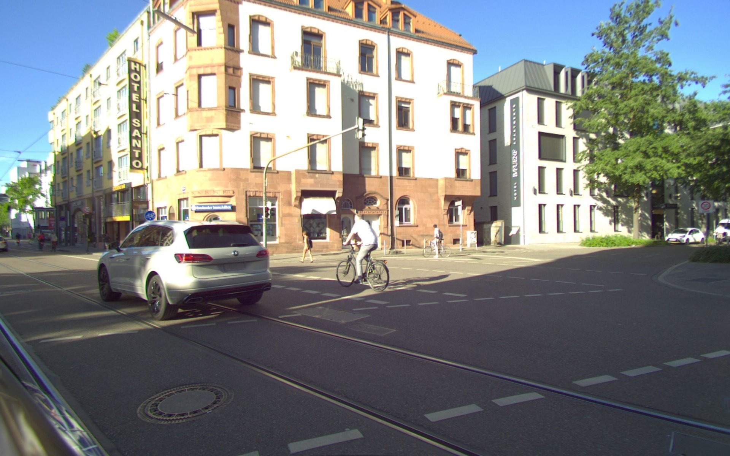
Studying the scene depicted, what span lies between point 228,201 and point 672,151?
109 ft

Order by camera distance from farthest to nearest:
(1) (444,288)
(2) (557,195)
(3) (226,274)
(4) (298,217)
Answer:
1. (2) (557,195)
2. (4) (298,217)
3. (1) (444,288)
4. (3) (226,274)

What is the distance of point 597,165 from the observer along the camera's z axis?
3240 cm

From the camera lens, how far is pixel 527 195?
3311 cm

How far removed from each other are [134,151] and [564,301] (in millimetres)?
28524

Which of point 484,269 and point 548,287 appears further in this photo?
point 484,269

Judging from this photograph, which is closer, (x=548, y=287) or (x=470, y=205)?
(x=548, y=287)

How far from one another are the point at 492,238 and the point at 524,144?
27.9 ft

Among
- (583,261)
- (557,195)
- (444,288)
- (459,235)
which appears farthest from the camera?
(557,195)

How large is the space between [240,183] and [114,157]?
56.4ft

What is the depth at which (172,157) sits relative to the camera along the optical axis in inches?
982

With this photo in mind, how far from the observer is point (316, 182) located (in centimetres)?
2420

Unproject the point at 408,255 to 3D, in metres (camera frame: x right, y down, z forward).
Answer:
(3.24, 1.86, 25.03)

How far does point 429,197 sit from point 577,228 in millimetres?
17599

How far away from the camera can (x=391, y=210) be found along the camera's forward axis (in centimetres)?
2748

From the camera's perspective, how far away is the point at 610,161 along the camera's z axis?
103ft

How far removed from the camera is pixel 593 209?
3749 centimetres

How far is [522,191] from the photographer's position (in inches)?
1317

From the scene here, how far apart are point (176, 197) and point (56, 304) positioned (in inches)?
695

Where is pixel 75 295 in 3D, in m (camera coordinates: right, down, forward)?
(-7.15, 1.69, 9.56)

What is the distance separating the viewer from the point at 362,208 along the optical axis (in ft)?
86.9

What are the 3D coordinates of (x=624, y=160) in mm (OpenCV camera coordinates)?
(22248, -5389, 31762)

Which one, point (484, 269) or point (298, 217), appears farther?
point (298, 217)
